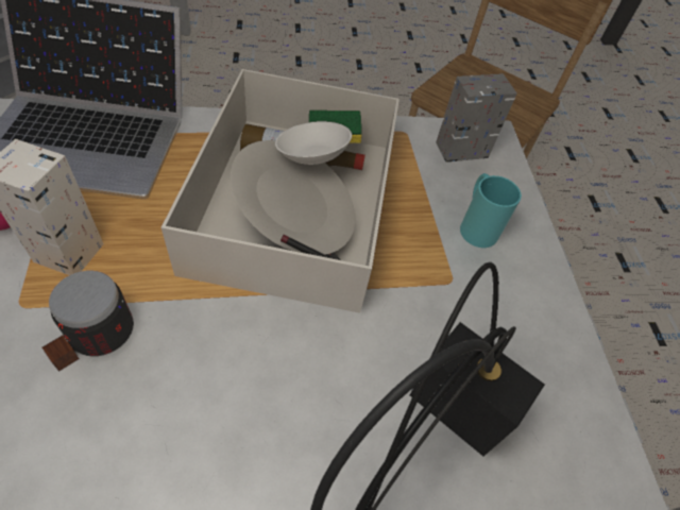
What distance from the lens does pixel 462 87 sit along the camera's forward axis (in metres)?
0.928

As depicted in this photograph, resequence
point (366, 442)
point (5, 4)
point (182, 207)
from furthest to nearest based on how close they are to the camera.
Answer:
point (5, 4), point (182, 207), point (366, 442)

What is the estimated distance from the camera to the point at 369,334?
2.563ft

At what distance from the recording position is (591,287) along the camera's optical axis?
6.477ft

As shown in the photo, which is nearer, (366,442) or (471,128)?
(366,442)

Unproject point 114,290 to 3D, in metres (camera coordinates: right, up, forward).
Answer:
(-0.299, -0.047, 0.674)

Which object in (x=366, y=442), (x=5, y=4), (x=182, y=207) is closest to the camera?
(x=366, y=442)

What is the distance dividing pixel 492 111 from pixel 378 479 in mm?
705

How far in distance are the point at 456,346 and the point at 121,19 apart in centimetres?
87.1

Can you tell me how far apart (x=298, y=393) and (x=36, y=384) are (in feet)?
1.153

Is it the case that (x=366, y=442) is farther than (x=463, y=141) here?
No

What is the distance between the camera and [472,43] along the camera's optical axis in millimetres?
1978

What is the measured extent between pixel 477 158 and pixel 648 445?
1204mm

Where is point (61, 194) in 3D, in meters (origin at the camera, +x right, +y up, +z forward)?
(-0.381, 0.082, 0.694)

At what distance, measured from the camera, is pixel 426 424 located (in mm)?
705

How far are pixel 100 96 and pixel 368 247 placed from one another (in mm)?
613

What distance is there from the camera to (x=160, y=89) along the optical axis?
992 millimetres

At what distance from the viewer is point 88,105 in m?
1.011

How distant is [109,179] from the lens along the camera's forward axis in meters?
0.901

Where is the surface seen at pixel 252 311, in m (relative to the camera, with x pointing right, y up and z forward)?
(-0.135, -0.088, 0.784)

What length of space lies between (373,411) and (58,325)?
0.459 metres

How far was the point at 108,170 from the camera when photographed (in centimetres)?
91.2

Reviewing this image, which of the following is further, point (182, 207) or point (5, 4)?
point (5, 4)
